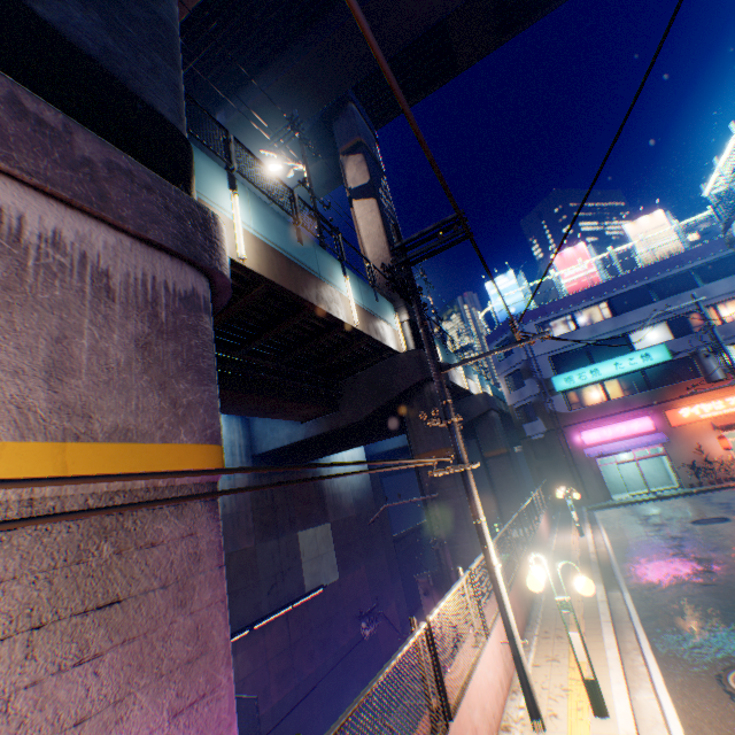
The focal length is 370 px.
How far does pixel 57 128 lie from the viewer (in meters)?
4.47

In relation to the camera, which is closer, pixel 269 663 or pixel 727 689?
pixel 727 689

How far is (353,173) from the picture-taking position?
64.4 ft

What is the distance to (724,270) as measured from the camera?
26266mm

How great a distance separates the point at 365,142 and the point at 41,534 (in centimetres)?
2212

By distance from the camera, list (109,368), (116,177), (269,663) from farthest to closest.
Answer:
1. (269,663)
2. (116,177)
3. (109,368)

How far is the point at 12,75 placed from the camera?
14.0 feet

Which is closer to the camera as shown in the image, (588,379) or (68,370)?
(68,370)

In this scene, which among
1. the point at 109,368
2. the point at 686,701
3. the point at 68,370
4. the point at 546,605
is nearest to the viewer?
the point at 68,370

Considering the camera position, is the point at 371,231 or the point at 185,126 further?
the point at 371,231

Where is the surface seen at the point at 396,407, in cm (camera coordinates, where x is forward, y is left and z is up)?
(1655, -132, -178)

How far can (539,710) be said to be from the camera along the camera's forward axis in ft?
19.4

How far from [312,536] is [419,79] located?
27.1 metres

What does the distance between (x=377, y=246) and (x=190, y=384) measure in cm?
1466

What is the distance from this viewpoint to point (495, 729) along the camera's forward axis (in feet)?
19.3

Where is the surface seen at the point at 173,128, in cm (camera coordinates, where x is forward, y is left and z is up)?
(648, 341, 422)

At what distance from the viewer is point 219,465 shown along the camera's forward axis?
197 inches

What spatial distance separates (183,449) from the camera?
4566mm

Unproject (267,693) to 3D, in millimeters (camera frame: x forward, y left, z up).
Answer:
(14781, 4042, -13095)

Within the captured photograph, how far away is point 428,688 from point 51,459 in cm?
498

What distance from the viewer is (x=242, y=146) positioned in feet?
31.4

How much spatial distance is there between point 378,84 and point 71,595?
85.9 feet

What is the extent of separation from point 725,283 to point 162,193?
34.6 meters
